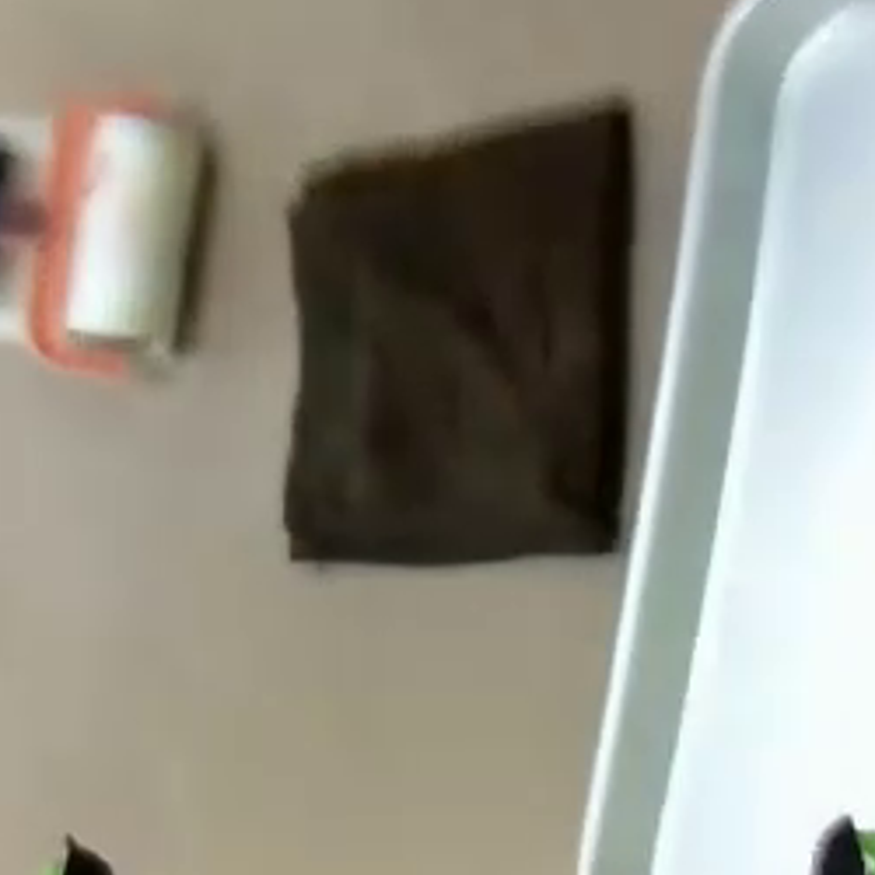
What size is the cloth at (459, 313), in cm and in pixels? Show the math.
Actual span ≈ 16.2 cm
Edge pixels: (453, 560), (464, 140)
Span in pixels = √((464 - 453)² + (560 - 140)²) = 420 px
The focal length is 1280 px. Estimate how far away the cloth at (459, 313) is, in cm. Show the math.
Distance = focal length × actual span / span in pixels = 1280 × 16.2 / 420 = 49.4 cm
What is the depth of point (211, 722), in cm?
57.2
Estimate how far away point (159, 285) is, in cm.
58.4
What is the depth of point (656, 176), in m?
0.441
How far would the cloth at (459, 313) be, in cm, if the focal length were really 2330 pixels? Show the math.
Distance = focal length × actual span / span in pixels = 2330 × 16.2 / 420 = 89.9 cm
